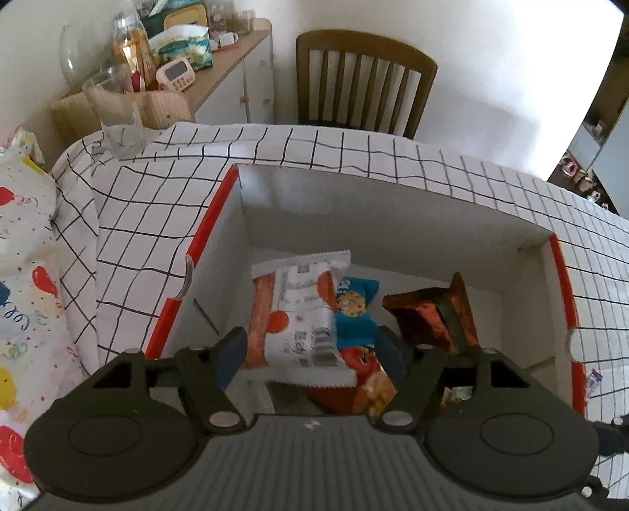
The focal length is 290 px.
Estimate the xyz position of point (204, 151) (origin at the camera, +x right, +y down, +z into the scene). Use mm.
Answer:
(-145, -151, 364)

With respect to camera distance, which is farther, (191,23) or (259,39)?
(259,39)

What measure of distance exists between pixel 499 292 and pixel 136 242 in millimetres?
401

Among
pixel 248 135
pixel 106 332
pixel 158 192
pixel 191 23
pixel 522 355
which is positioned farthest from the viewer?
pixel 191 23

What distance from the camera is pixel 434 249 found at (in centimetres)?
24.2

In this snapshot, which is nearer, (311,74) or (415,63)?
(415,63)

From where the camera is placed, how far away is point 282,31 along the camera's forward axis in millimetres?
732

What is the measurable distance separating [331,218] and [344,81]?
84.0 centimetres

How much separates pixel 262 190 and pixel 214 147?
0.640 ft

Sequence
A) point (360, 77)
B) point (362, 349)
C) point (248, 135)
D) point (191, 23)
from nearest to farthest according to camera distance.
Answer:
point (362, 349) → point (248, 135) → point (191, 23) → point (360, 77)

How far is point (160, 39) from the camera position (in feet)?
1.407

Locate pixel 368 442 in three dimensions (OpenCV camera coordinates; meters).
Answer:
(0.012, 0.038, 0.052)

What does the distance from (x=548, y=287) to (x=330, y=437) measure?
0.229m

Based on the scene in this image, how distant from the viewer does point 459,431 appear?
0.169ft

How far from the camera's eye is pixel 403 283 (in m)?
0.274

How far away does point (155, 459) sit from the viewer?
43 mm

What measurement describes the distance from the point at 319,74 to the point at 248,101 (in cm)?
32.8

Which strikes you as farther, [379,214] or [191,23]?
[191,23]

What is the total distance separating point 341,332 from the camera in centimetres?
19.6

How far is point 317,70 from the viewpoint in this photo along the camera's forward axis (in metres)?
0.829

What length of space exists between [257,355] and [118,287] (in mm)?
195

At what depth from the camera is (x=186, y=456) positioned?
4.6 centimetres

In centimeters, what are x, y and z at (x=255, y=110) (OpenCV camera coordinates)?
(-15.7, -42.9, 74.7)
